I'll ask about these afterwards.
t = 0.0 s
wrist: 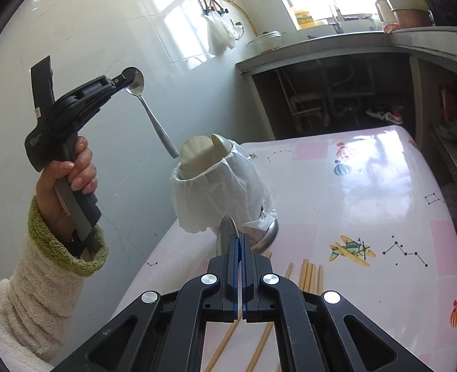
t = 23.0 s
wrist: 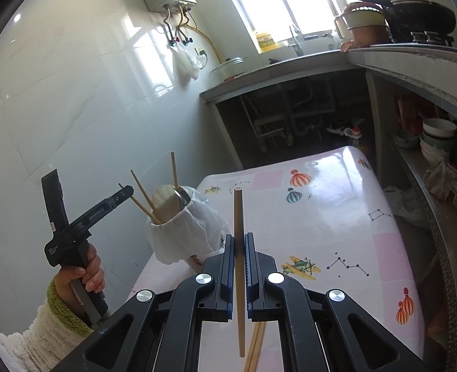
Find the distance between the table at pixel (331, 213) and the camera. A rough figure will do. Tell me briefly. The depth of the table at pixel (331, 213) is 36 centimeters.
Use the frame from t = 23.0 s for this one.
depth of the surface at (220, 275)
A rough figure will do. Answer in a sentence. Looking through the camera, the surface at (220, 275) is about 8 centimeters away.
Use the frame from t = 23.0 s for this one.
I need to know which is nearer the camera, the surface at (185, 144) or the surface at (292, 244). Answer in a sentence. Of the surface at (185, 144) and the surface at (292, 244), nearest the camera position is the surface at (292, 244).
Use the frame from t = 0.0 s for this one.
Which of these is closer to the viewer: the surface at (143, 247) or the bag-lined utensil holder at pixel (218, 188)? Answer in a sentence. Comparing the surface at (143, 247) and the bag-lined utensil holder at pixel (218, 188), the smaller distance from the camera belongs to the bag-lined utensil holder at pixel (218, 188).
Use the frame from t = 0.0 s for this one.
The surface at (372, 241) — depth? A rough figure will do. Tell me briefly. The surface at (372, 241) is at a depth of 21 centimeters.
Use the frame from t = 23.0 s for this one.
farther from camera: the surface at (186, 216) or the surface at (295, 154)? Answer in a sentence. In terms of distance to the camera, between the surface at (186, 216) and the surface at (295, 154) the larger belongs to the surface at (295, 154).
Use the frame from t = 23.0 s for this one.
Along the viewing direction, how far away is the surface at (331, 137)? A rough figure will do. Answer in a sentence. Measured from the camera, the surface at (331, 137) is 113 centimeters away.
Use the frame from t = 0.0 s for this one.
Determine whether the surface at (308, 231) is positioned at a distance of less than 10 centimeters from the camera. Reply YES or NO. NO.
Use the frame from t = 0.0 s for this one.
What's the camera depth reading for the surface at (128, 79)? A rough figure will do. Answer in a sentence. The range from the camera to the surface at (128, 79) is 22 centimeters.
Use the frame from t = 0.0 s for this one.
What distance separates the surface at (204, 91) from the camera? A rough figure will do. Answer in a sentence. From the look of it, the surface at (204, 91) is 87 centimeters from the camera.
